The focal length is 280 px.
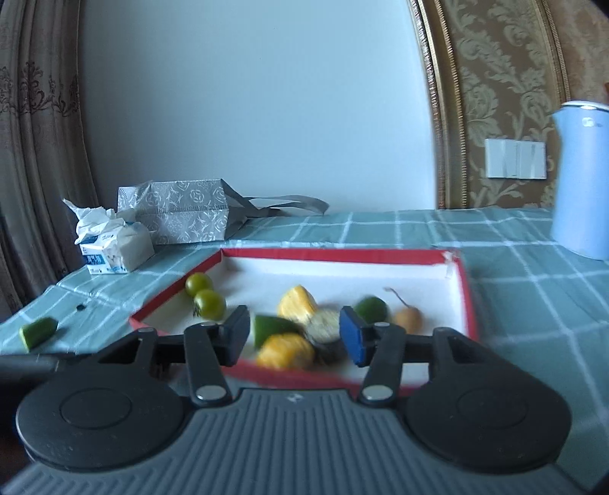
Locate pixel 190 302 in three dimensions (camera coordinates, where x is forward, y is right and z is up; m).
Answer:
(0.329, -0.129, -0.073)

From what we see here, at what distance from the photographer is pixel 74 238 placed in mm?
823

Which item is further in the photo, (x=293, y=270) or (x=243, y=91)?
(x=243, y=91)

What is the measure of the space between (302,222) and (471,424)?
53.0cm

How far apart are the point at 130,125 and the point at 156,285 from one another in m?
0.769

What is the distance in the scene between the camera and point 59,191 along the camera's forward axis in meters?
0.750

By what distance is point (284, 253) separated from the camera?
37.0cm

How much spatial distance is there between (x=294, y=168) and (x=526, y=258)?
0.594 metres

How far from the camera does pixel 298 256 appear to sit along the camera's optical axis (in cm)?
36.2

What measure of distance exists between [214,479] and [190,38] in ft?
3.198

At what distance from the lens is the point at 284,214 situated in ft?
2.243

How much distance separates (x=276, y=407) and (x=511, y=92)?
726 mm

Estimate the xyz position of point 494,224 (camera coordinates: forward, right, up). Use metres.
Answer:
(0.412, 0.355, 0.033)

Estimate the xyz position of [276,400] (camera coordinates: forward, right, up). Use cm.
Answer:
(5.5, -0.4, -3.4)

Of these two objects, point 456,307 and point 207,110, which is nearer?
point 456,307

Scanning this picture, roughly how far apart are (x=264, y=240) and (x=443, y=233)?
0.309m

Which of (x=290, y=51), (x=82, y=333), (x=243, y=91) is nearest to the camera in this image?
(x=82, y=333)

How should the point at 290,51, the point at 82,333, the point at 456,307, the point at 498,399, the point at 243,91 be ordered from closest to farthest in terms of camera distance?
the point at 498,399, the point at 456,307, the point at 82,333, the point at 290,51, the point at 243,91

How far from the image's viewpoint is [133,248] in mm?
465

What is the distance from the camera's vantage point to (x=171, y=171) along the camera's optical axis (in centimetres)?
86.0

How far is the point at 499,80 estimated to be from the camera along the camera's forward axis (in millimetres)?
431

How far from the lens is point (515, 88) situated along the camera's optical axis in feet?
1.389
